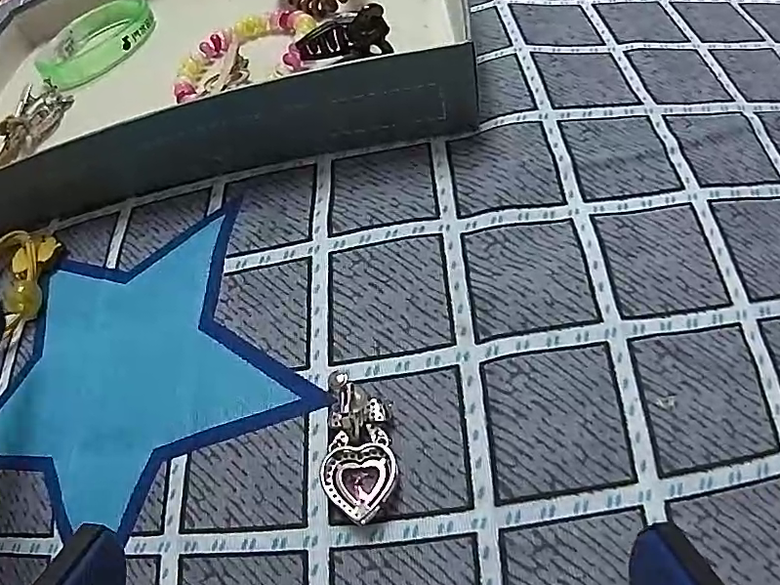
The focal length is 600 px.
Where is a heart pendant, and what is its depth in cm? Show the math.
Position in the image: (355, 475)
Edges: (357, 523), (359, 444)
Size in the image = sqrt((359 - 357)^2 + (523 - 444)^2) = 79 px
Actual size ≈ 1.9 cm
Depth = focal length * actual size / size in the image = 600 * 1.9 / 79 = 14.4 cm
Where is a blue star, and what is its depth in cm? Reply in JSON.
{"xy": [134, 377], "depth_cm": 17.0}
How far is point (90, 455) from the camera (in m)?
0.160
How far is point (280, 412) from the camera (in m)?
0.154
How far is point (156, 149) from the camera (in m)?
0.190
